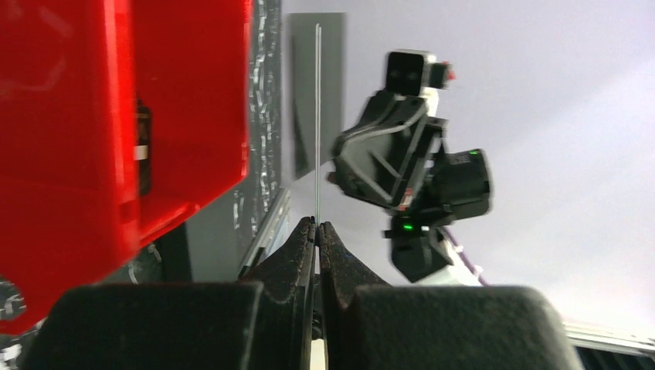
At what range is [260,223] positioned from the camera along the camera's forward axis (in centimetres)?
57.3

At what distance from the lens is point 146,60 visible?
0.19 metres

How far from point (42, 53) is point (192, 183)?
12.5cm

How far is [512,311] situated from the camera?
0.105ft

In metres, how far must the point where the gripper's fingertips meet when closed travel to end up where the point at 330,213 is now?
0.62

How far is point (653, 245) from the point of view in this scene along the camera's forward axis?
2.184 ft

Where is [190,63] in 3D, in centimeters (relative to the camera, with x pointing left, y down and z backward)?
(7.7, -7.3, -19.4)

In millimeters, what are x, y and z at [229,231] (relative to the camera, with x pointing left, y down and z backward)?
(98, 46, -352)

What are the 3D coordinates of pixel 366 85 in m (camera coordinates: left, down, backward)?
(-0.082, -0.187, -0.605)

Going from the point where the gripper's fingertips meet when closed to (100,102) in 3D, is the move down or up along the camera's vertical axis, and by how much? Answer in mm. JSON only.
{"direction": "up", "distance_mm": 42}

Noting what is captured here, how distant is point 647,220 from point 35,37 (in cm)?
90.3

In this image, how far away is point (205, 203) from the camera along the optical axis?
22.0cm

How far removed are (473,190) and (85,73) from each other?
330mm

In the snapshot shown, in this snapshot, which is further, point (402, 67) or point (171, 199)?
point (402, 67)

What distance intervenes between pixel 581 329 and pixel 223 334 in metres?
1.05

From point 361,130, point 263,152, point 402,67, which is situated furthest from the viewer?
point 263,152

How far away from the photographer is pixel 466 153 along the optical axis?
13.72 inches

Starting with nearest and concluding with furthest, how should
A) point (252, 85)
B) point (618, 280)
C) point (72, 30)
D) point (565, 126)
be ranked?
point (72, 30)
point (252, 85)
point (565, 126)
point (618, 280)

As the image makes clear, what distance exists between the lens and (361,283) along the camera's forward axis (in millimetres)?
78

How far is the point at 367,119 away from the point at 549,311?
10.27 inches

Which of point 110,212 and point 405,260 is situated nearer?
point 110,212

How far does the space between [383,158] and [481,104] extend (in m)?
0.41

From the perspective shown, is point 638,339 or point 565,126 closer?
point 565,126

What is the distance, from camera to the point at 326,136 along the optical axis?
661mm

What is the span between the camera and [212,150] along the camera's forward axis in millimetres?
209

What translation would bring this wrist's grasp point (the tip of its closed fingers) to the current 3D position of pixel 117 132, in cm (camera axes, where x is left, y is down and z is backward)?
(5.7, -3.4, 5.3)

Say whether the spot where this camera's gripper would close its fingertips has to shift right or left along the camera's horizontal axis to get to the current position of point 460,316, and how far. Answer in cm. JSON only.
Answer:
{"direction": "right", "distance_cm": 1.6}
